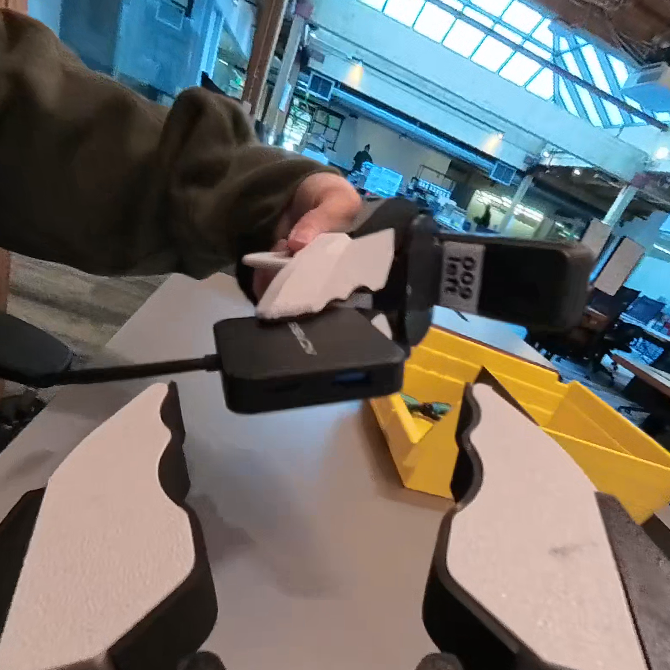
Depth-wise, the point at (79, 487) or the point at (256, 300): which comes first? The point at (79, 487)
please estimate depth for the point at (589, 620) 6 cm
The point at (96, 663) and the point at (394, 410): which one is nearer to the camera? The point at (96, 663)
